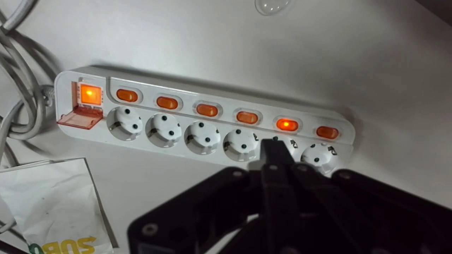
If the large main switch at pixel (90, 94) were spun around to face directly away from the end switch at pixel (327, 132), which side of the picture would it be facing, left or right? Answer: left
If you ran np.fliplr on the photo, which side would the end switch at pixel (327, 132) appear on, right or left? Answer: left
